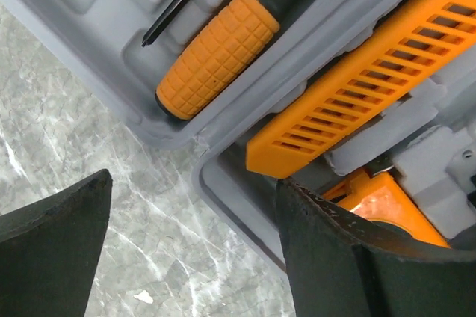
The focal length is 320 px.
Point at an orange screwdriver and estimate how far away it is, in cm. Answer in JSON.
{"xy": [224, 48], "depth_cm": 11.6}
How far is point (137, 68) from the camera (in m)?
0.15
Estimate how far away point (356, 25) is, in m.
0.11
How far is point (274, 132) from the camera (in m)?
0.12
